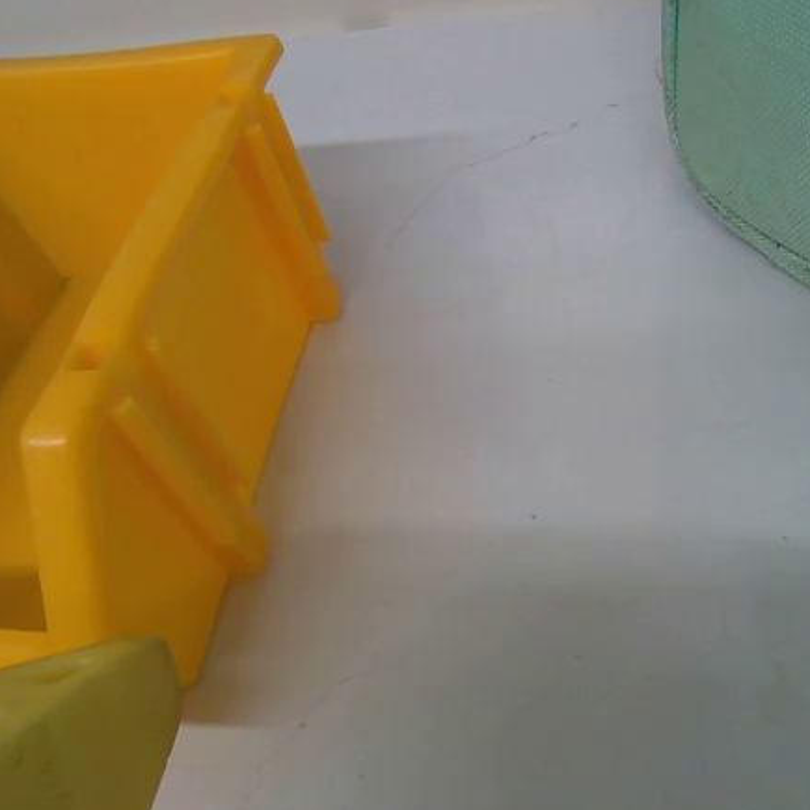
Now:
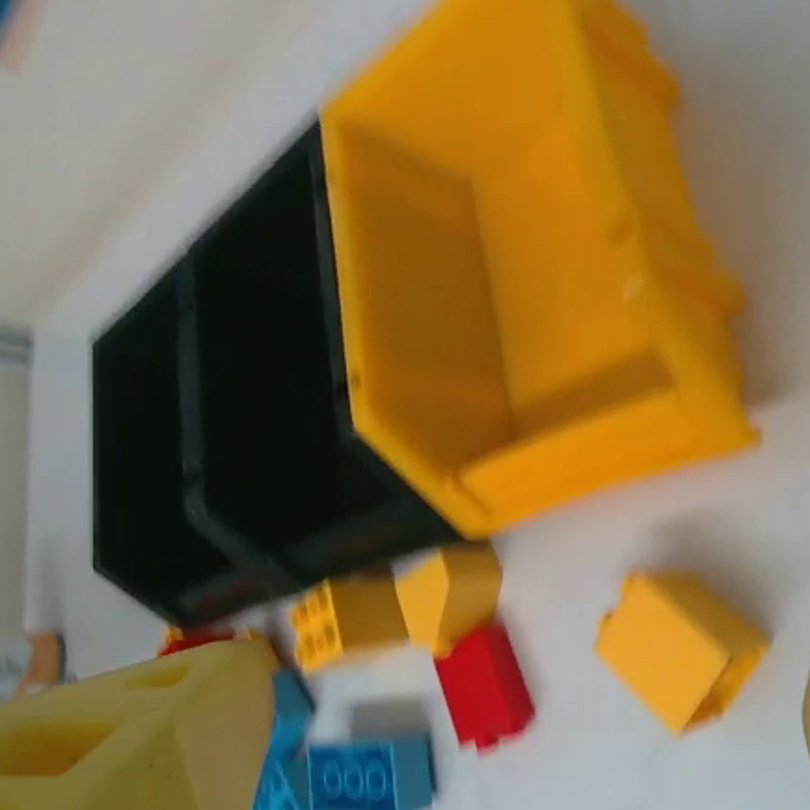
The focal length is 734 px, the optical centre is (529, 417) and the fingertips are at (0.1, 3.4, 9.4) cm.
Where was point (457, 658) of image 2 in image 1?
out of view
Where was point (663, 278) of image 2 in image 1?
[104, 452]
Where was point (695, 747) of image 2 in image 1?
out of view
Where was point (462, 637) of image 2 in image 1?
out of view
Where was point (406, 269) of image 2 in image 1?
out of view
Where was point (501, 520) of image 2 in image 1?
out of view
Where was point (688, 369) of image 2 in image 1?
[66, 616]
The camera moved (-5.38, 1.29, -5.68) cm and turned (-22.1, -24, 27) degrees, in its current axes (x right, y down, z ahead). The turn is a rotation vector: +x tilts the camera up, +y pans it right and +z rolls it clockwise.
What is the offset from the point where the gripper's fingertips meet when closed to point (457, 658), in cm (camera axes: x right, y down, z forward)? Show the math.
Same point in image 1: out of view, so can't triangulate
Estimated depth ≈ 30.0 cm
Right of the camera = (x - centre x) * depth / focal length = (457 - 529) * 30.0 / 734 = -2.9 cm
Down from the camera = (y - centre y) * depth / focal length = (658 - 417) * 30.0 / 734 = 9.9 cm
From the fingertips = (right, down, depth) - fingertips = (-2.9, 9.9, 30.0) - (0.1, 3.4, 9.4) = (-3.0, 6.5, 20.6) cm
Is that point where the fingertips would close? no
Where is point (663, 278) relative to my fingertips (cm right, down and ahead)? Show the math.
Same point in image 1: (104, 452)
Lens distortion: small
Without the rotation = (104, 452) rotated by (22.1, 24, -27) degrees = (431, 285)
Disparity in x = 431 - 663 = -232 px
Pixels from centre = 431 - 529 = -98 px
Depth = (focal length * move right - pixels from centre * move ahead) / disparity = (734 * (-5.38) - (-98) * (-5.68)) / (-232) = (-3948.92 - 556.64) / (-232) = -4505.56 / (-232) = 19.4 cm
Right of the camera = (x - centre x) * depth / focal length = (663 - 529) * 19.4 / 734 = 3.5 cm
Down from the camera = (y - centre y) * depth / focal length = (278 - 417) * 19.4 / 734 = -3.7 cm
From the fingertips = (right, down, depth) - fingertips = (3.5, -3.7, 19.4) - (0.1, 3.4, 9.4) = (3.4, -7.1, 10.0) cm
Is that point where the fingertips would close? no
